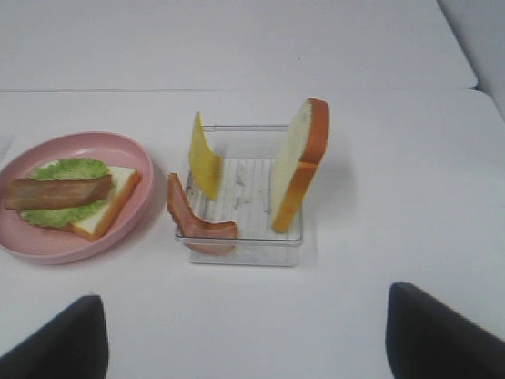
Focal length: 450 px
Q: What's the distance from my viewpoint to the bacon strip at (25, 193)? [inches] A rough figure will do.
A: 21
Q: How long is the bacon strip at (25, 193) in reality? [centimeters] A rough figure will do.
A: 12
